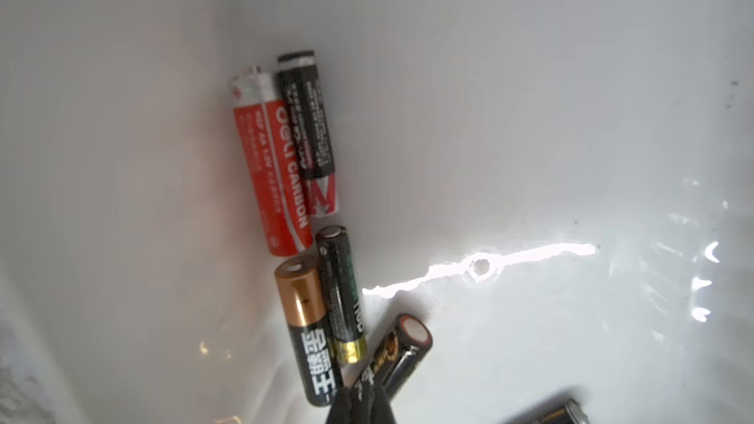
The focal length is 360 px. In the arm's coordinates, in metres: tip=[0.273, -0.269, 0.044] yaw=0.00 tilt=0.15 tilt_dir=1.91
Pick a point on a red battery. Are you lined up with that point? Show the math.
Red battery: pixel (260, 110)
Spot straight below the gripper: (365, 344)
Offset right in the picture: about -0.027 m
Offset up in the picture: about 0.070 m
Picture right, in the arm's axes = (cos(yaw), sin(yaw)) = (cos(0.00), sin(0.00)) = (1.000, 0.000)
Picture up, in the arm's axes = (-sin(yaw), cos(yaw)) = (0.000, 1.000)
Move = offset right * picture right + offset up * picture up = -0.027 * (1.000, 0.000) + 0.070 * (0.000, 1.000) = (-0.027, 0.070) m
Goal = tip + move = (0.273, -0.269) + (-0.027, 0.070) = (0.246, -0.199) m
Length of the move = sqrt((-0.027)^2 + 0.070^2) = 0.075 m
Lined up (within 0.02 m)? 0.075 >= 0.02, so no
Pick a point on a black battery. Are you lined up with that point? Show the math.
Black battery: pixel (404, 345)
Spot straight below the gripper: (365, 344)
Offset right in the picture: about 0.013 m
Offset up in the picture: about -0.001 m
Picture right, in the arm's axes = (cos(yaw), sin(yaw)) = (cos(0.00), sin(0.00)) = (1.000, 0.000)
Picture up, in the arm's axes = (-sin(yaw), cos(yaw)) = (0.000, 1.000)
Move = offset right * picture right + offset up * picture up = 0.013 * (1.000, 0.000) + (-0.001) * (0.000, 1.000) = (0.013, -0.001) m
Goal = tip + move = (0.273, -0.269) + (0.013, -0.001) = (0.286, -0.270) m
Length of the move = sqrt(0.013^2 + (-0.001)^2) = 0.013 m
Lined up (within 0.02 m)? 0.013 < 0.02, so yes
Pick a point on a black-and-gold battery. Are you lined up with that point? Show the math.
Black-and-gold battery: pixel (330, 238)
Spot straight below the gripper: (365, 344)
Offset right in the picture: about -0.010 m
Offset up in the picture: about 0.035 m
Picture right, in the arm's axes = (cos(yaw), sin(yaw)) = (cos(0.00), sin(0.00)) = (1.000, 0.000)
Picture up, in the arm's axes = (-sin(yaw), cos(yaw)) = (0.000, 1.000)
Move = offset right * picture right + offset up * picture up = -0.010 * (1.000, 0.000) + 0.035 * (0.000, 1.000) = (-0.010, 0.035) m
Goal = tip + move = (0.273, -0.269) + (-0.010, 0.035) = (0.263, -0.234) m
Length of the move = sqrt((-0.010)^2 + 0.035^2) = 0.036 m
Lined up (within 0.02 m)? 0.036 >= 0.02, so no
